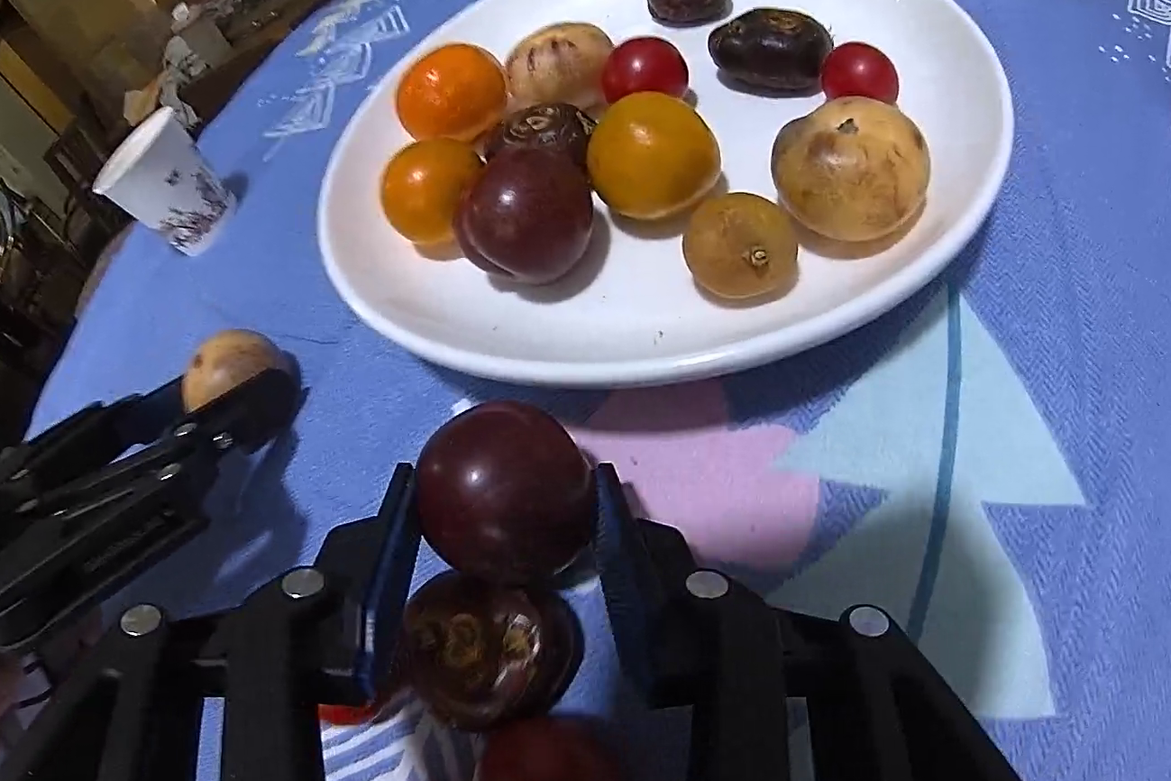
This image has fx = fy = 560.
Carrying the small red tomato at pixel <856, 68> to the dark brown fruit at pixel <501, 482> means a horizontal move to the left in the frame.
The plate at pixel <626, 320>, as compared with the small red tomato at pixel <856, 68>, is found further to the left in the image.
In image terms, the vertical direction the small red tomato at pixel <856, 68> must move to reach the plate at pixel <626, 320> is down.
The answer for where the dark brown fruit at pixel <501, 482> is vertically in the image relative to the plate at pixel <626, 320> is down.
